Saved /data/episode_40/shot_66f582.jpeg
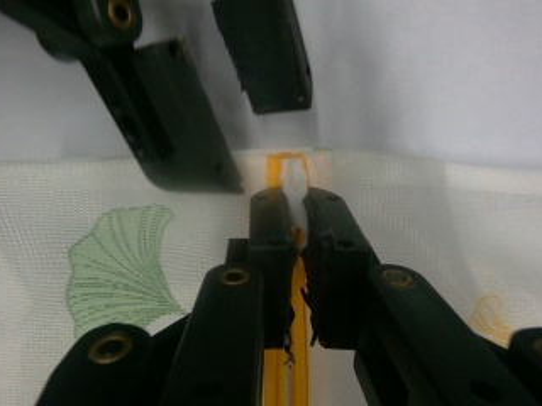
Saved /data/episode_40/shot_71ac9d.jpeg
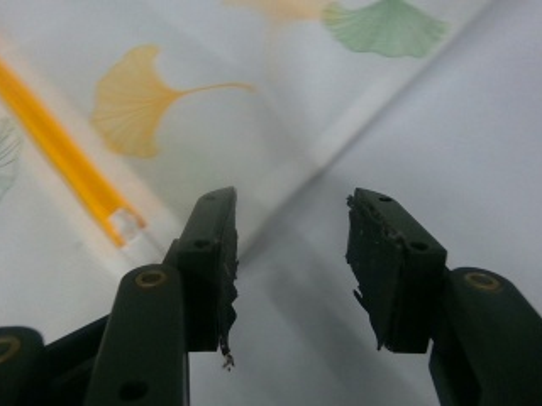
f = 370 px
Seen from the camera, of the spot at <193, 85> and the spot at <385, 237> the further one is the spot at <193, 85>.
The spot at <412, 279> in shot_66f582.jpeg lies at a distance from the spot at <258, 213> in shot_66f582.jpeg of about 36 mm.
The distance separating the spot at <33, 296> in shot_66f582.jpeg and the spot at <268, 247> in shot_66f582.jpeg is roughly 91 mm.
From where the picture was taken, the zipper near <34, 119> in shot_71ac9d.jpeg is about 155 mm away.
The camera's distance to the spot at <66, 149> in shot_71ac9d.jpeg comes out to 152 mm.
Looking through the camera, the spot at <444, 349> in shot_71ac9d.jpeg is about 70 mm away.
